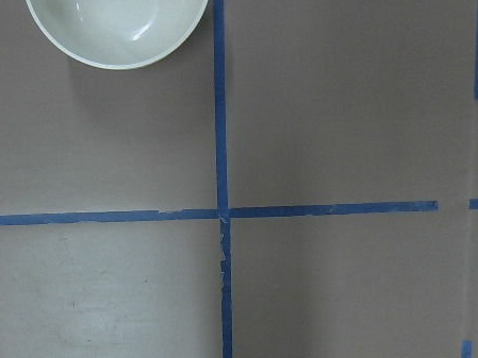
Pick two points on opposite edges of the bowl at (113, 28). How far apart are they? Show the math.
Actual size ~ 13.1 cm
Opposite edges: (39, 27), (195, 27)
Size in pixels = 195 - 39 = 156 px
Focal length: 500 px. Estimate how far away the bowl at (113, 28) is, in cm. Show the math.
Distance from the camera = focal length * actual size / size in pixels = 500 * 13.1 / 156 = 42.0 cm
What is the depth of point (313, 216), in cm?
48.4
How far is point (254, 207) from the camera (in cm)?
48.3
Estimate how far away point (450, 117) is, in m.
0.464
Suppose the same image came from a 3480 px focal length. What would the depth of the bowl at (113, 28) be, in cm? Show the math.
Distance from the camera = focal length * actual size / size in pixels = 3480 * 13.1 / 156 = 292.2 cm
